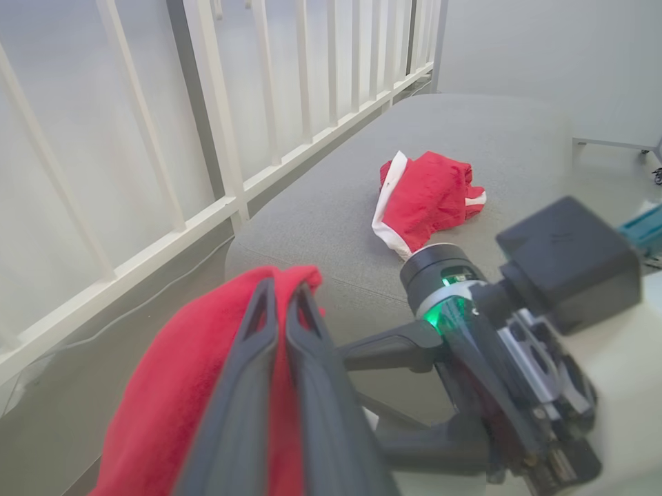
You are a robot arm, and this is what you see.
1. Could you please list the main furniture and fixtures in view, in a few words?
Grey padded seat, white railing
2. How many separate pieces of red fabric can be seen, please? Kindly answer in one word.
Two
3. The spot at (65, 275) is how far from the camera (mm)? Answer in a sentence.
The spot at (65, 275) sits 816 mm from the camera.
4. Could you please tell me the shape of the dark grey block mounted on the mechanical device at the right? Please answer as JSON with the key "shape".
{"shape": "box"}
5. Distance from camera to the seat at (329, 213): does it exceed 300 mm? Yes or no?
yes
